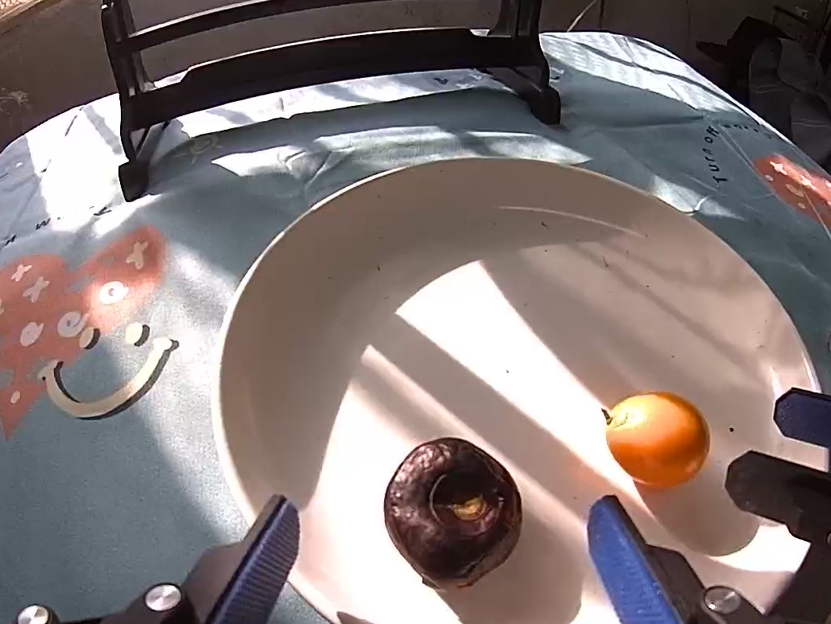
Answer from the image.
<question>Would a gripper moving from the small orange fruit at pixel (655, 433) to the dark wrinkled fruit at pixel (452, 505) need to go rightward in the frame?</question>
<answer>no</answer>
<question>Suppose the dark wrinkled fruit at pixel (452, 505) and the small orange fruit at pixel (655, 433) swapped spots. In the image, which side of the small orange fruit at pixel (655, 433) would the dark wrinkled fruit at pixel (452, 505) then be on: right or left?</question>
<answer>right</answer>
